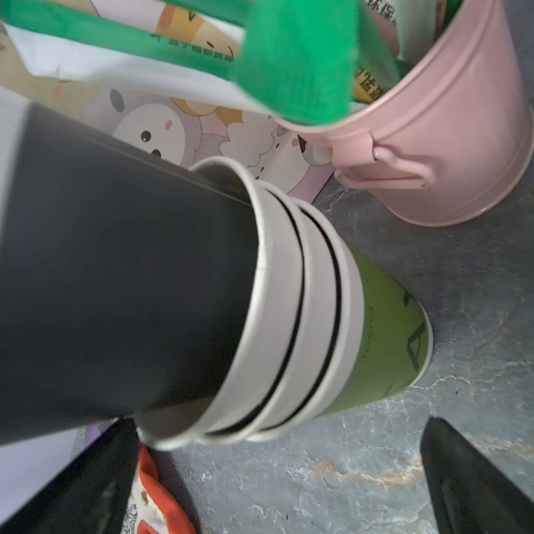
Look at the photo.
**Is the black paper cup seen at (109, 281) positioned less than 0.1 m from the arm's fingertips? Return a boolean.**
true

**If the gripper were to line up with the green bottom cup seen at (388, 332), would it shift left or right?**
right

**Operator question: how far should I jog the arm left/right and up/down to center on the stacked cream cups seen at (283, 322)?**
0.001 m right; 0.036 m up

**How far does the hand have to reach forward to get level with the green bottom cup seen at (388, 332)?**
0.041 m

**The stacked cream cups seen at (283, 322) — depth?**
0.083 m

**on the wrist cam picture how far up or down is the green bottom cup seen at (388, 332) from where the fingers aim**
0.003 m up

